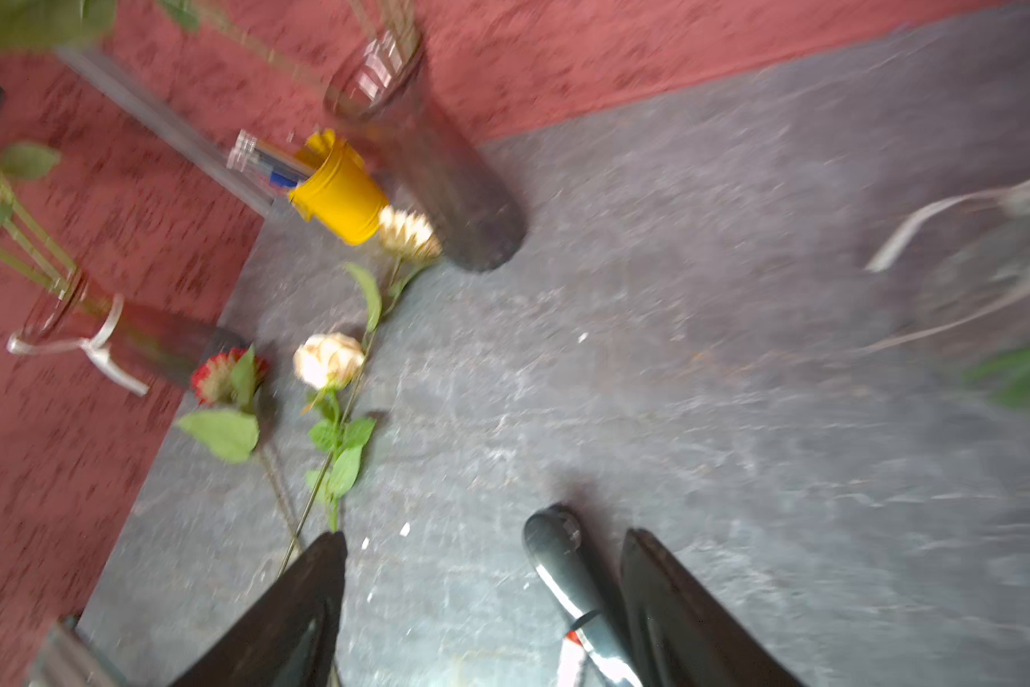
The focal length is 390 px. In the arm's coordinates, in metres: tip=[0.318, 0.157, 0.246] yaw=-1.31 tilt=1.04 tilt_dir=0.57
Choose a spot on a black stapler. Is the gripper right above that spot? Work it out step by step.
Black stapler: pixel (565, 570)
Spot straight below the gripper: (630, 562)
Gap right in the image ~ -0.031 m
Gap up in the image ~ -0.005 m
Image right, in the arm's axes = (cos(yaw), sin(yaw)) = (cos(-1.31), sin(-1.31)) = (0.258, -0.966)
Image up, in the arm's axes = (-sin(yaw), cos(yaw)) = (0.966, 0.258)
Move = gap right * image right + gap up * image up = -0.031 * (0.258, -0.966) + (-0.005) * (0.966, 0.258) = (-0.013, 0.029) m
New position = tip + move = (0.318, 0.157) + (-0.013, 0.029) = (0.305, 0.186) m
Distance to move = sqrt((-0.013)**2 + 0.029**2) = 0.032 m
Lined up (within 0.02 m)? 0.032 >= 0.02, so no
